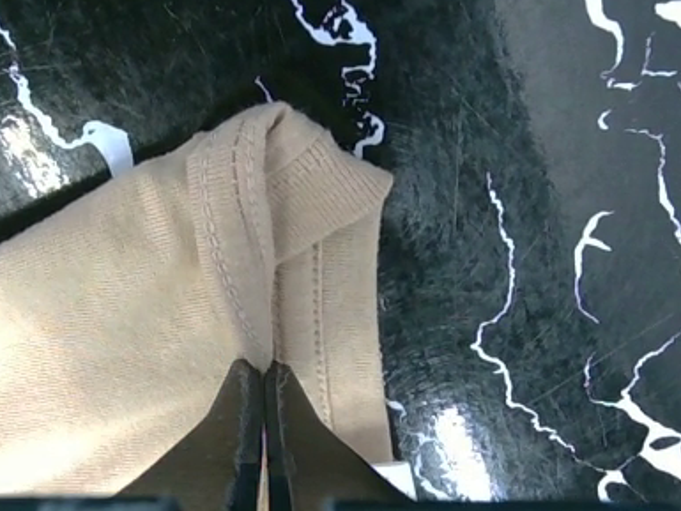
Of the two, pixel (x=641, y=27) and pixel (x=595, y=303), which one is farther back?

Pixel (x=595, y=303) is further.

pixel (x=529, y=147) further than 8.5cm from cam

yes

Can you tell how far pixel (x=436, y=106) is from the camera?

About 13.3cm.

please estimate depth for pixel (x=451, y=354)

About 16.1cm.

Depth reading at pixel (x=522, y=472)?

Somewhere near 18.2cm.

